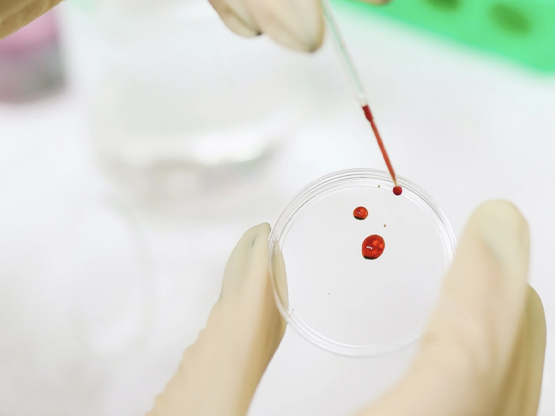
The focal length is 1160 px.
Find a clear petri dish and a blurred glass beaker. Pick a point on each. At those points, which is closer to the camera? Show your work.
Clear petri dish: pixel (354, 280), depth ≈ 25.0 cm
Blurred glass beaker: pixel (174, 80), depth ≈ 36.7 cm
Compare the depths: 25.0 < 36.7
Closer to the camera: clear petri dish
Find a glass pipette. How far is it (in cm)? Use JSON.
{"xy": [352, 76], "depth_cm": 26.1}
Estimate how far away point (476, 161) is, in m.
0.367
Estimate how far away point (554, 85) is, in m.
0.384
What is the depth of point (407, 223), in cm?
25.6
